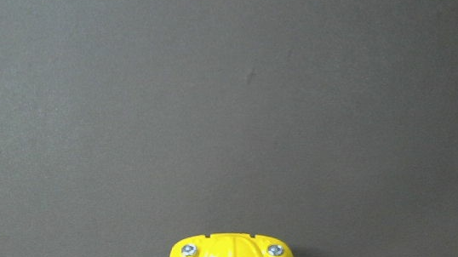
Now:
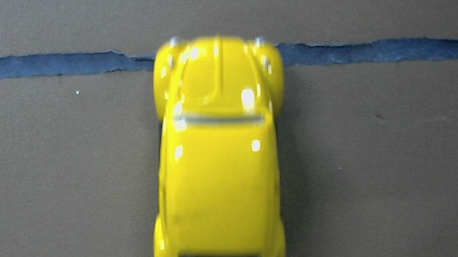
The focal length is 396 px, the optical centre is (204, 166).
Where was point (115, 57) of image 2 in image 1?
out of view
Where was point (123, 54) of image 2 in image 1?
out of view
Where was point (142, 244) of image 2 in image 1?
out of view
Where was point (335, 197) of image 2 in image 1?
out of view
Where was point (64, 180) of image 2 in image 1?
out of view
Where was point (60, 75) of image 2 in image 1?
out of view
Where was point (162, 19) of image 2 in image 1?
out of view
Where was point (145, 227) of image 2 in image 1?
out of view
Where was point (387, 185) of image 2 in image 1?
out of view
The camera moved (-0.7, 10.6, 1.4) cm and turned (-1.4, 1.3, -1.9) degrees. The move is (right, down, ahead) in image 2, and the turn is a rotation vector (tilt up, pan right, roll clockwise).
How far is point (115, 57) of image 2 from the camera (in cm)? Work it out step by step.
In image 1: out of view, so can't triangulate
Depth by eye ≈ 16.4 cm
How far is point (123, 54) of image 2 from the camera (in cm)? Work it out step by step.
In image 1: out of view, so can't triangulate
Depth by eye ≈ 16.4 cm
